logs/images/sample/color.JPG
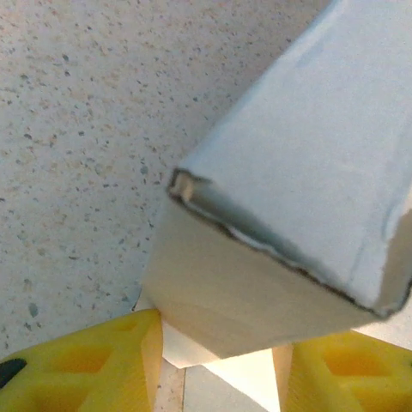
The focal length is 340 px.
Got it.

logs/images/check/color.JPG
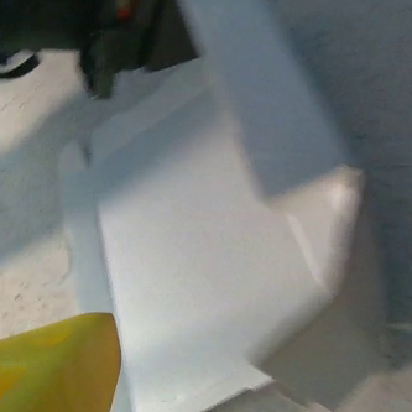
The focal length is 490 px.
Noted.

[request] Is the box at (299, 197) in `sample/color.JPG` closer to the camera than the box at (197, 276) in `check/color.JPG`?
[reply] yep
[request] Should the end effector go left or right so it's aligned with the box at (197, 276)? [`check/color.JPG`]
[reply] left
